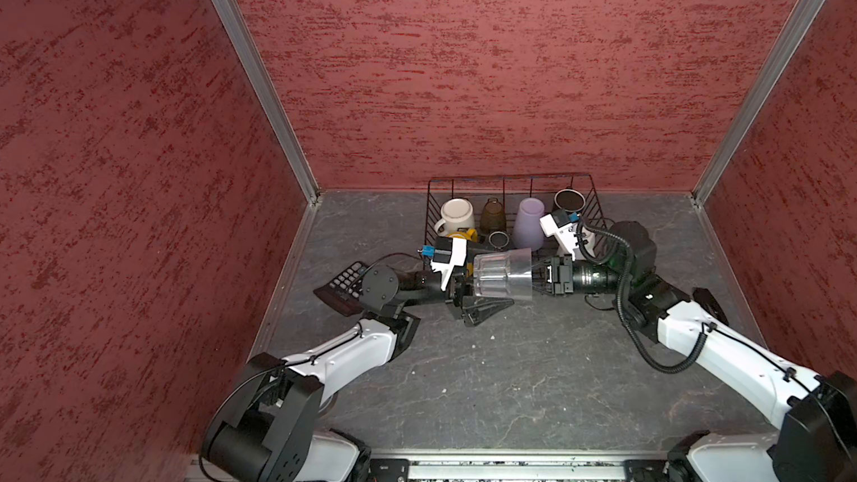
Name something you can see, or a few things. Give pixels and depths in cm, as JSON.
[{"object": "olive green glass cup", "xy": [493, 215], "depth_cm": 105.4}, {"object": "white cup teal outside", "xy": [499, 238], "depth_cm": 95.6}, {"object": "white mug red inside", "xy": [456, 214], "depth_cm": 104.6}, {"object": "black mug", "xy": [572, 199], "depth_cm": 106.4}]
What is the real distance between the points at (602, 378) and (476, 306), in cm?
43.3
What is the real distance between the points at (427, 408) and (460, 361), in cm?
11.8
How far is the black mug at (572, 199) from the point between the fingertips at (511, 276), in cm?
47.4
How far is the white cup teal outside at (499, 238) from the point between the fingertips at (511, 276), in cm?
30.5
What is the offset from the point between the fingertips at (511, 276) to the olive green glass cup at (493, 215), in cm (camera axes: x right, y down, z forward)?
-2.5, -11.4, 39.8
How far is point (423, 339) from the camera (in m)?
0.94
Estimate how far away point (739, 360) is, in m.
0.49
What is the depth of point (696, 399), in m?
0.86
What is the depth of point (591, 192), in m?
1.10
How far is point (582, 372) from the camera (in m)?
0.90
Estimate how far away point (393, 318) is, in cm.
65.7
